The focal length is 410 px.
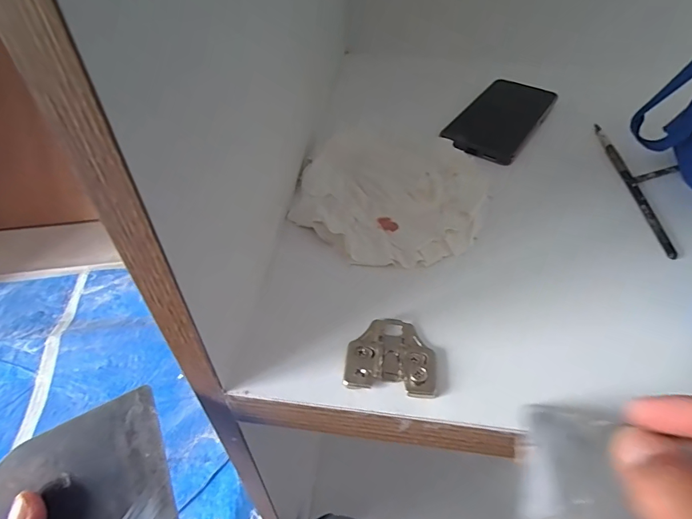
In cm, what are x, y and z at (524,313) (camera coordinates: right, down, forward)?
(12.9, 3.9, 29.1)

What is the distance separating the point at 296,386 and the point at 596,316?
8.60 inches

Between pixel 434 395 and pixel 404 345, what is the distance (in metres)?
0.035

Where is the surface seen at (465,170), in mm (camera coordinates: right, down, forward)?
(110, -83, 375)

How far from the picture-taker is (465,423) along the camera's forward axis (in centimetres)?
22.4

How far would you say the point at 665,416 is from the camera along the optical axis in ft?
0.589

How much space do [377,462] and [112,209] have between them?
78.4 centimetres

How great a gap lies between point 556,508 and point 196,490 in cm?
76.4

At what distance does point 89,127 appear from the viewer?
0.384 ft

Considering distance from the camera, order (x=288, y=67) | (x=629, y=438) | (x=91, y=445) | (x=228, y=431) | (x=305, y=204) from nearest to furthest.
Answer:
(x=629, y=438) → (x=91, y=445) → (x=228, y=431) → (x=305, y=204) → (x=288, y=67)

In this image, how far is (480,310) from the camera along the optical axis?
28.7 cm

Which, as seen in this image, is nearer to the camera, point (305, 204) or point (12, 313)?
point (305, 204)

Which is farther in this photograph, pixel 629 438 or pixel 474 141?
pixel 474 141

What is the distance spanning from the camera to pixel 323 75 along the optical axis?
584 mm

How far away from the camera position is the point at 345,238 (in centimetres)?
31.3

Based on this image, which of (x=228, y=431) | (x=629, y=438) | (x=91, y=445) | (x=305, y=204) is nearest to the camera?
(x=629, y=438)

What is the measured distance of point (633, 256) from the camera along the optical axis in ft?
1.034

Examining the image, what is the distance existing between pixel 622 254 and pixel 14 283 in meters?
1.370

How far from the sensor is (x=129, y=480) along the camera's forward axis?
8.63 inches

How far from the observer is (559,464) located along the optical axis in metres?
0.202

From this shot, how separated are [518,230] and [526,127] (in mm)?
164

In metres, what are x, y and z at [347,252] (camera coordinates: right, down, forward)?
(0.001, -0.005, 0.305)

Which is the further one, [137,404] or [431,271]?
[431,271]
